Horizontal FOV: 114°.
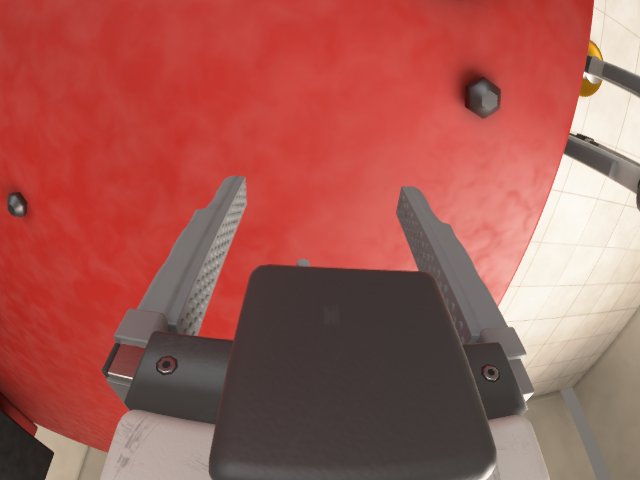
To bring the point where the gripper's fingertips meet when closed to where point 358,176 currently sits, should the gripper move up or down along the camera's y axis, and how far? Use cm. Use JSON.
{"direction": "up", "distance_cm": 4.2}

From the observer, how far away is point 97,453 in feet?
5.734

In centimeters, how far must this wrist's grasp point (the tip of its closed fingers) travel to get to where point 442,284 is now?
8.4

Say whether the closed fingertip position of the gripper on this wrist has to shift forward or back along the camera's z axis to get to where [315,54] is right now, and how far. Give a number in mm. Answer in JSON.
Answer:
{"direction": "forward", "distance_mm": 92}

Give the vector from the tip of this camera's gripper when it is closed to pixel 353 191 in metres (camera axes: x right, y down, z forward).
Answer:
(0.034, -0.028, 0.170)

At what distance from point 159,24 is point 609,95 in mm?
1723

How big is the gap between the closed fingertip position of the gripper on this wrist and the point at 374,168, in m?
0.172

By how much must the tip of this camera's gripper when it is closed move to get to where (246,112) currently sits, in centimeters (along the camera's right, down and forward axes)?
(-7.3, -9.9, 12.2)

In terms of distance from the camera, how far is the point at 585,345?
6.623 feet

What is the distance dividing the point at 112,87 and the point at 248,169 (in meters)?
0.179

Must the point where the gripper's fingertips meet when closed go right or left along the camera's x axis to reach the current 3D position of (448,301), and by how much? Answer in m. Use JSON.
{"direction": "right", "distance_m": 0.041}

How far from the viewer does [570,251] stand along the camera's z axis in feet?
4.739

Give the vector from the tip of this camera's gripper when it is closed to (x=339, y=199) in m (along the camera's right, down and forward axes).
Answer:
(0.019, -0.020, 0.176)

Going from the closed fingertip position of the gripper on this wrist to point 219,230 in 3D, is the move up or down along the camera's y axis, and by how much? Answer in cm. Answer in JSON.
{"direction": "down", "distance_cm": 2.0}

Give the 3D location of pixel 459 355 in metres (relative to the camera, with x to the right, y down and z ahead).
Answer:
(0.018, 0.015, 0.037)

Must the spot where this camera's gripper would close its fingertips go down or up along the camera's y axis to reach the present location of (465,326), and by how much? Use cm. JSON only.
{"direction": "down", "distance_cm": 4.9}

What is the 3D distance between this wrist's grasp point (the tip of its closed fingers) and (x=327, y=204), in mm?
180

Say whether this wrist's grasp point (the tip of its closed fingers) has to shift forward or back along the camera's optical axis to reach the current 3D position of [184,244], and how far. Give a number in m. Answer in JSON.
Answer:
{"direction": "back", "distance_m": 0.060}

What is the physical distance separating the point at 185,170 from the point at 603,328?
122.75 inches

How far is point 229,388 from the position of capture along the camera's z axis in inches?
1.27
